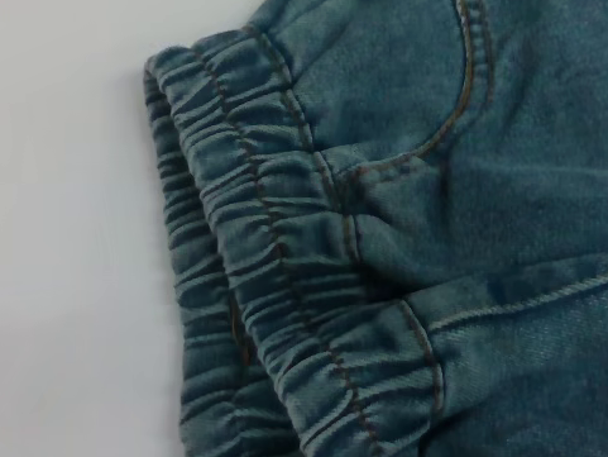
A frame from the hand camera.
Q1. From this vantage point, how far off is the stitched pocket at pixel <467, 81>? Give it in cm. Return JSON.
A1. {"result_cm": 28.2}

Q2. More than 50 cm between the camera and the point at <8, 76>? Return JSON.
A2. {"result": false}

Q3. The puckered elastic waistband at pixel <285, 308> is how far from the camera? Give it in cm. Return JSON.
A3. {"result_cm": 23.5}

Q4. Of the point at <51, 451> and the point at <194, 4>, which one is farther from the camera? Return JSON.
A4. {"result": "point at <194, 4>"}

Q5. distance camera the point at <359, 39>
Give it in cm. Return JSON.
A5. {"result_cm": 28.3}

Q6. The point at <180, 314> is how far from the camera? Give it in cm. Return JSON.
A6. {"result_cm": 25.1}

